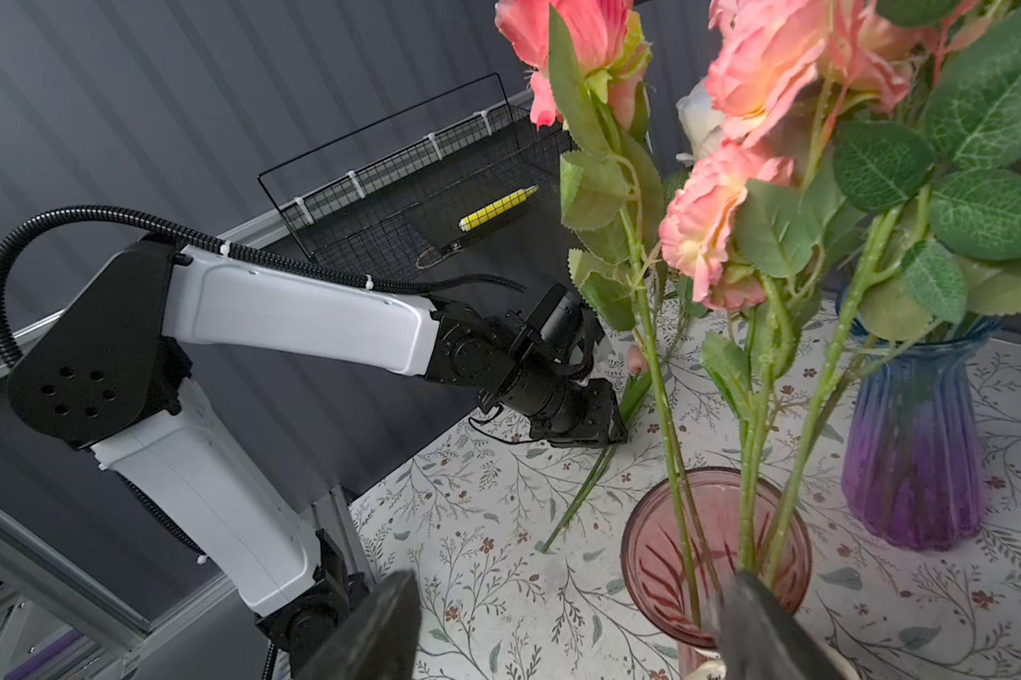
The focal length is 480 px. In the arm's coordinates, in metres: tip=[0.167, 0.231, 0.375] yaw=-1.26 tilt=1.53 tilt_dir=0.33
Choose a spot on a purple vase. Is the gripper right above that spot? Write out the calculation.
Purple vase: pixel (911, 462)
Spot straight below the gripper: below the picture
Offset right in the picture ~ 0.201 m
Offset up in the picture ~ 0.217 m
Picture right, in the arm's axes = (cos(yaw), sin(yaw)) = (cos(-1.26), sin(-1.26)) = (0.306, -0.952)
Picture up, in the arm's axes = (-sin(yaw), cos(yaw)) = (0.952, 0.306)
Move = offset right * picture right + offset up * picture up = 0.201 * (0.306, -0.952) + 0.217 * (0.952, 0.306) = (0.268, -0.125) m
New position = tip + move = (0.167, 0.231) + (0.268, -0.125) = (0.435, 0.106) m
Distance to move = sqrt(0.268**2 + (-0.125)**2) = 0.296 m
Lined up (within 0.02 m)? 0.296 >= 0.02, so no
